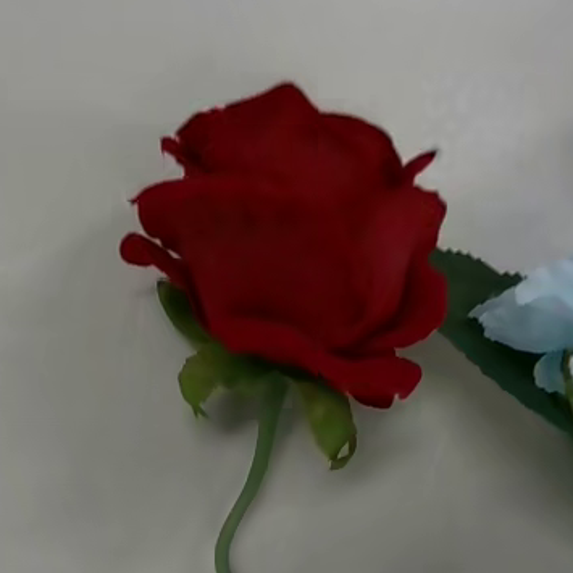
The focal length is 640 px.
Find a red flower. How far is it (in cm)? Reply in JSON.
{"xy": [280, 226], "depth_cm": 14.3}
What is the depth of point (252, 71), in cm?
20.7
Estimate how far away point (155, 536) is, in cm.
18.7
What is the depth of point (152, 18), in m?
0.20
